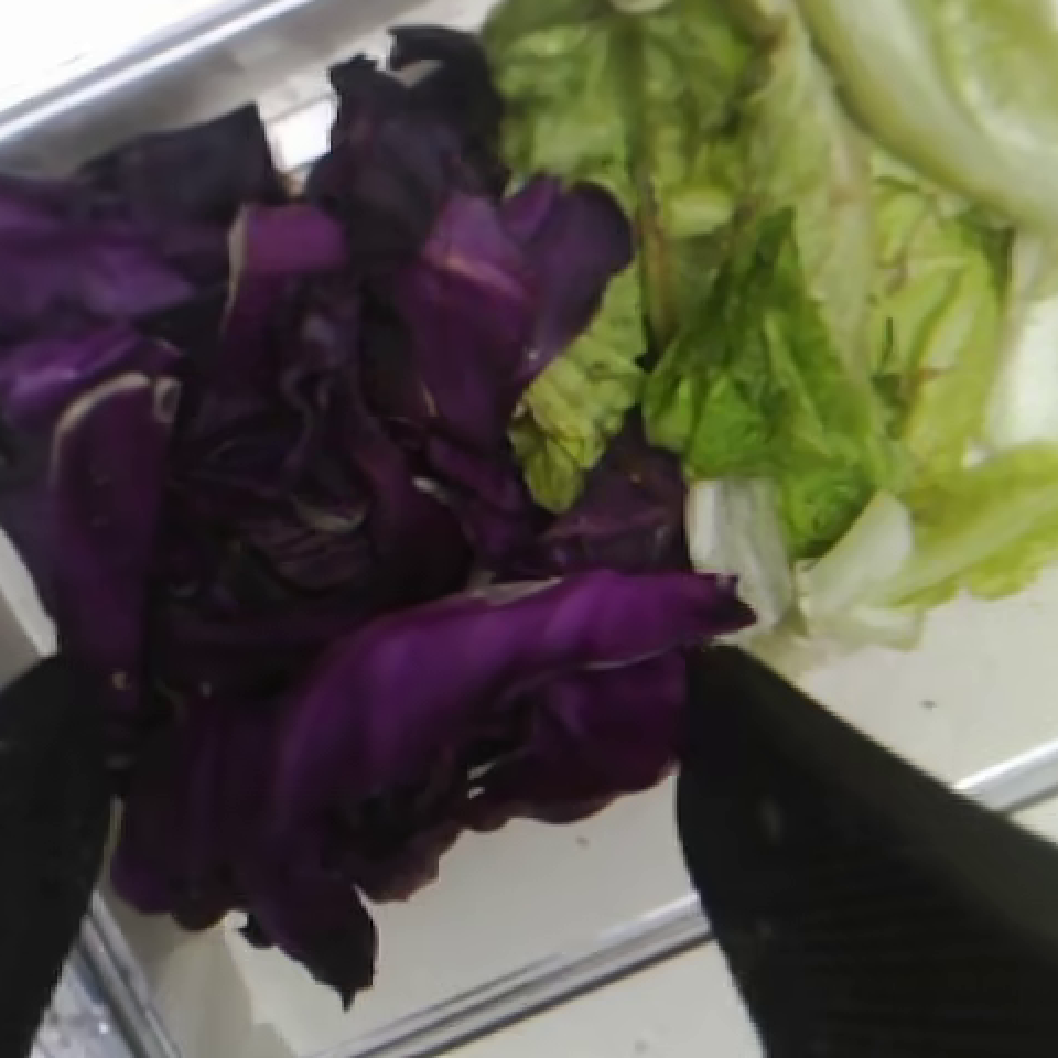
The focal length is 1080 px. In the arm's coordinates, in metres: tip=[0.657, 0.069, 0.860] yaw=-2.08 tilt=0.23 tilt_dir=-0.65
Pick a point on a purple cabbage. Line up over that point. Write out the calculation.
Purple cabbage: at (340, 508)
Going straight down, the gripper lands at: (383, 629)
Gap right in the picture: about -0.006 m
Gap up in the picture: about 0.017 m
Picture right, in the arm's axes = (cos(yaw), sin(yaw)) = (cos(-2.08), sin(-2.08)) = (-0.487, -0.873)
Picture up, in the arm's axes = (-sin(yaw), cos(yaw)) = (0.873, -0.487)
Move = gap right * picture right + gap up * picture up = -0.006 * (-0.487, -0.873) + 0.017 * (0.873, -0.487) = (0.018, -0.003) m
Target = tip + move = (0.657, 0.069) + (0.018, -0.003) = (0.675, 0.066) m
Distance to move = sqrt(0.018^2 + (-0.003)^2) = 0.018 m
Lined up before the move (within 0.02 m)? 0.018 < 0.02, so yes
